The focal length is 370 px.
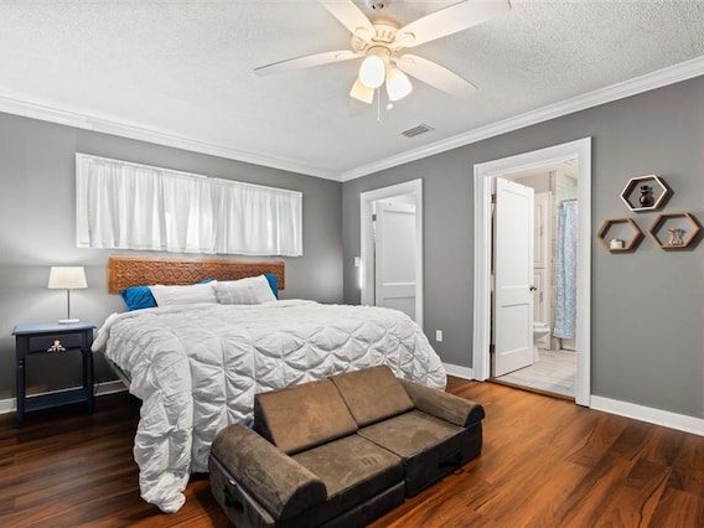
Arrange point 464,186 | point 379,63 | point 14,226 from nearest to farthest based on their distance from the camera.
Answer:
point 379,63
point 14,226
point 464,186

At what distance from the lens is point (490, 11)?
5.30 feet

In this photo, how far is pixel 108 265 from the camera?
3.62 meters

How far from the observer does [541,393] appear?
3.48 meters

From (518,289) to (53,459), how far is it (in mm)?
4374

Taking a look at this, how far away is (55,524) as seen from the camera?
173 cm

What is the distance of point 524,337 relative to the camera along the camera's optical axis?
441 cm

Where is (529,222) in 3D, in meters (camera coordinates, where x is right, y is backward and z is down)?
(2.15, -4.47, -0.50)

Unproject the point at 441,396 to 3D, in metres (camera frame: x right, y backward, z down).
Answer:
(0.58, -2.39, 0.85)

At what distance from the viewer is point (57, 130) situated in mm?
3394

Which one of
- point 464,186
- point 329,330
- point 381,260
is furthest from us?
point 381,260

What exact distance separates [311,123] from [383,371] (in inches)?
97.7

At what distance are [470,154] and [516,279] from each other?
152 cm

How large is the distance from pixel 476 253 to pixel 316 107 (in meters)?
2.18

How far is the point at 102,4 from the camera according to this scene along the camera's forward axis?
2.03 meters

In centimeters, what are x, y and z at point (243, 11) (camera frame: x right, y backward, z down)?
(-61, -209, -141)

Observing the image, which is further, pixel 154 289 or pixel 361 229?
pixel 361 229

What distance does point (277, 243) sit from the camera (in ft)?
15.9

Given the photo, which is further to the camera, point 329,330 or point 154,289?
point 154,289

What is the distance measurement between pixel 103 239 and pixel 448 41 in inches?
135

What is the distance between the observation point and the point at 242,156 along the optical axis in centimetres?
457

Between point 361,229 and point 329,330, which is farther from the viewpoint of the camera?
point 361,229

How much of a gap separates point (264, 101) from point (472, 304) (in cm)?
285
